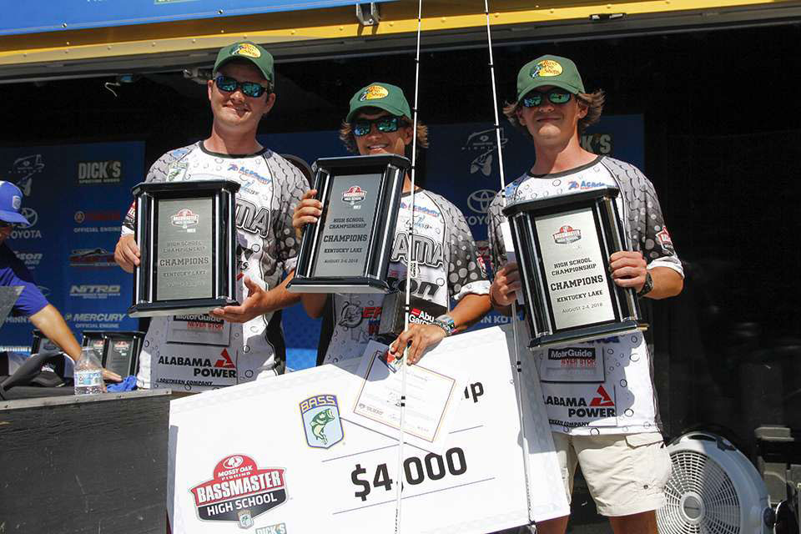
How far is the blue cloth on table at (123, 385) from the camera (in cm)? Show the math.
Endpoints: (106, 388), (137, 382)
Actual size: about 11.9 cm
Size in pixels = sqrt((137 - 106)^2 + (388 - 382)^2) = 32 px
Focal length: about 810 px
Distance from the camera = focal length * actual size / size in pixels = 810 * 11.9 / 32 = 301.2 cm
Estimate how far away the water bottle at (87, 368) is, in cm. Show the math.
Endpoints: (87, 347), (89, 394)
Actual size: about 14.9 cm
Size in pixels = sqrt((89 - 87)^2 + (394 - 347)^2) = 47 px
Distance from the camera = focal length * actual size / size in pixels = 810 * 14.9 / 47 = 256.8 cm
